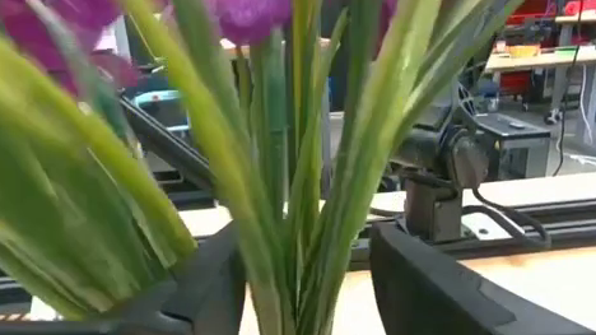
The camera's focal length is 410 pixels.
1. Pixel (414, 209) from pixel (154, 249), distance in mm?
382 millimetres.
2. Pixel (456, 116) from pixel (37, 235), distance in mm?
380 millimetres.
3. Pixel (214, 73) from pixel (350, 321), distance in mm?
321 millimetres.
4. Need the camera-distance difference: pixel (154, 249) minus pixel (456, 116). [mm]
-301 millimetres.
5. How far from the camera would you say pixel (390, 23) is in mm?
81 millimetres.
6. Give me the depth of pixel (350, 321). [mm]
354 millimetres.
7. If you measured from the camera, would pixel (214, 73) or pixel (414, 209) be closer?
Pixel (214, 73).
